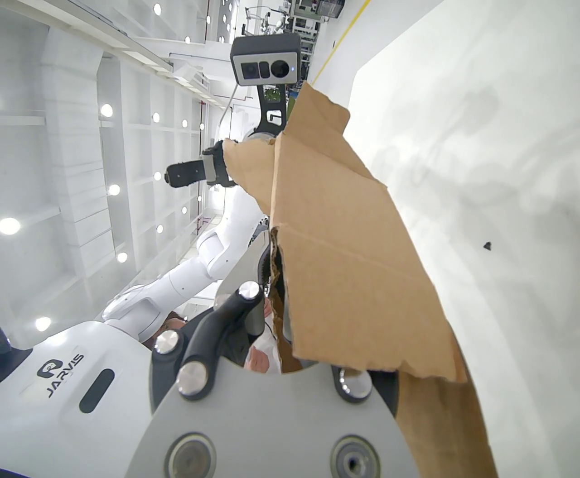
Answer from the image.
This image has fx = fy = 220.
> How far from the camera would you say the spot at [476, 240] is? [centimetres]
20.2 cm
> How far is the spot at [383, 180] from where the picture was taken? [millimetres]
389 mm
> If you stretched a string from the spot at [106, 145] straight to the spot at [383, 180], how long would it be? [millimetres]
5392 mm
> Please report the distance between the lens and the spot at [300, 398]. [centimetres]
5.2 cm
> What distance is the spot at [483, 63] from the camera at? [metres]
0.202 m
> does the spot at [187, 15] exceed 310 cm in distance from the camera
Yes
